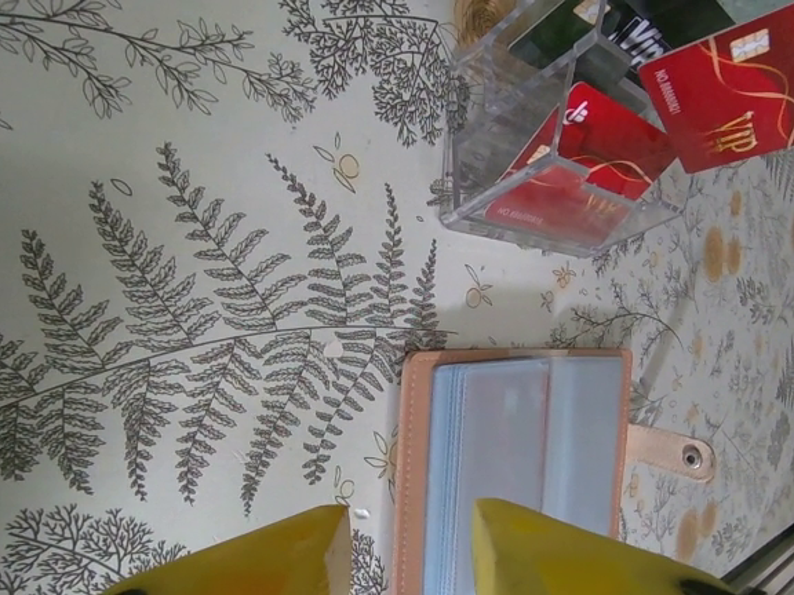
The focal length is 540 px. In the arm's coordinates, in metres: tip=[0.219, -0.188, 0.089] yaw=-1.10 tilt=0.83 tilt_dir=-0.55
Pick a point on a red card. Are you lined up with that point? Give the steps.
Red card: at (742, 83)
Going straight down, the gripper lands at: (226, 446)
Gap right in the image: about 0.116 m
Gap up in the image: about 0.100 m
Image right, in the arm's axes = (cos(yaw), sin(yaw)) = (cos(-1.10), sin(-1.10)) = (0.454, -0.891)
Image up, in the arm's axes = (-sin(yaw), cos(yaw)) = (0.891, 0.454)
Move = gap right * image right + gap up * image up = 0.116 * (0.454, -0.891) + 0.100 * (0.891, 0.454) = (0.142, -0.058) m
Target = tip + move = (0.219, -0.188) + (0.142, -0.058) = (0.361, -0.246) m
Distance to move = sqrt(0.142^2 + (-0.058)^2) = 0.153 m
Lined up (within 0.02 m)? 0.153 >= 0.02, so no
